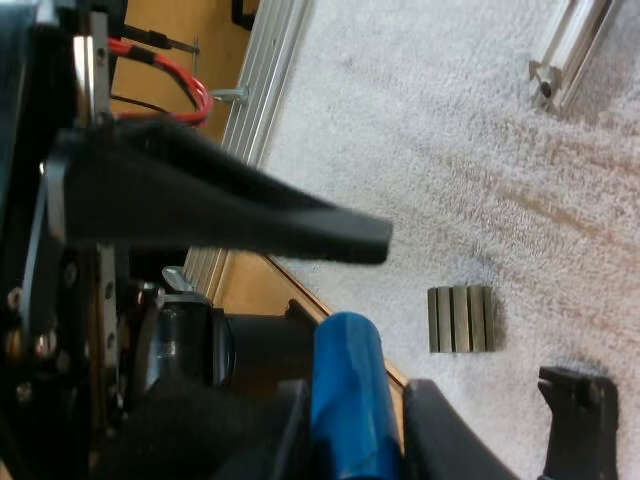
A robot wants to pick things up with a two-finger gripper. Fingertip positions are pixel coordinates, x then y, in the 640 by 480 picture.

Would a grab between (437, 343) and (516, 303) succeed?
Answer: Yes

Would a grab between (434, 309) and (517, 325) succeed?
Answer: Yes

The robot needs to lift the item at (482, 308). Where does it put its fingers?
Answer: [[462, 370], [467, 273]]

